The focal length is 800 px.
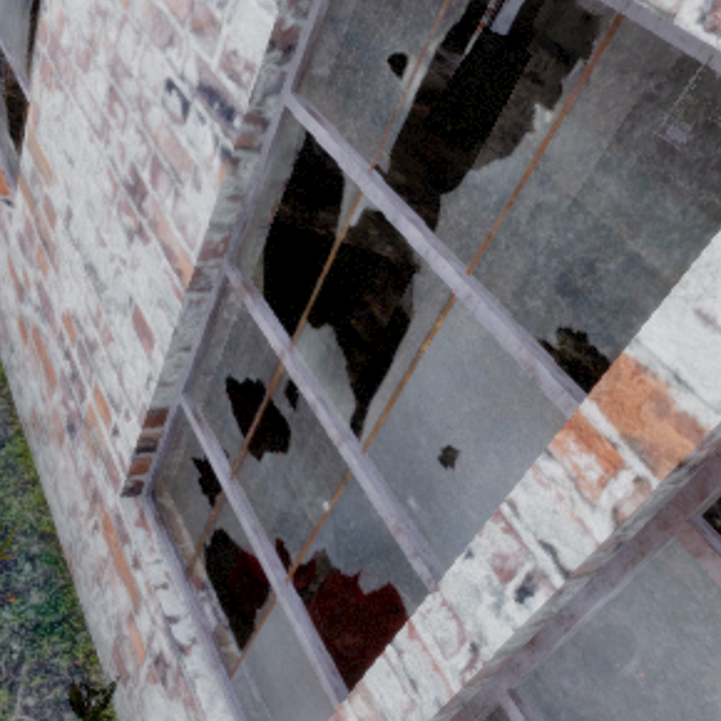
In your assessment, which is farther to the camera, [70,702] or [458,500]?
[458,500]

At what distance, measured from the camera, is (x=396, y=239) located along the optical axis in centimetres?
1032

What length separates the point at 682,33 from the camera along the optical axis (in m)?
1.79

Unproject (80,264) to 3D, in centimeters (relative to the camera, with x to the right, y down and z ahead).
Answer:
(-164, -55, 446)

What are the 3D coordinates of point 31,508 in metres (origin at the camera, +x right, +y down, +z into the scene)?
(-2.28, 1.02, 5.17)

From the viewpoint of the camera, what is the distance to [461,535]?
6.61 meters

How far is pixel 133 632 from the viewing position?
412 centimetres

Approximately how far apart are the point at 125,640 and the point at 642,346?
3481 millimetres

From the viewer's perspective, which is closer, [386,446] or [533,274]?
[386,446]

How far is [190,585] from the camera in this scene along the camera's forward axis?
3.90m

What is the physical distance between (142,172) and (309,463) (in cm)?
337

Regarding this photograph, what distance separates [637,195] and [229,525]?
1002 centimetres

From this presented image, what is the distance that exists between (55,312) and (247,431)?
56.8 inches

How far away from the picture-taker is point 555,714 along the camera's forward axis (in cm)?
563

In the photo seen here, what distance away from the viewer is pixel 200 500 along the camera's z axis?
16.5 ft

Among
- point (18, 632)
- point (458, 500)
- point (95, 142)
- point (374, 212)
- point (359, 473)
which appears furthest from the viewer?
point (374, 212)

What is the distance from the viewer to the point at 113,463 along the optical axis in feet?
13.8

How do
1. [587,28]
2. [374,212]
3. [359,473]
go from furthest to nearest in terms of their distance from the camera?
[374,212] → [587,28] → [359,473]

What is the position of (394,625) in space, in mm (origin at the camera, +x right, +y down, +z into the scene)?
(153, 1438, 4313)

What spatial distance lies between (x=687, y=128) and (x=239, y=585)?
20159 millimetres

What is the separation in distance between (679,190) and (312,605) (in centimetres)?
1078

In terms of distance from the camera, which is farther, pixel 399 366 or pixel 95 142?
pixel 399 366

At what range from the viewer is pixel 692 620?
275 inches
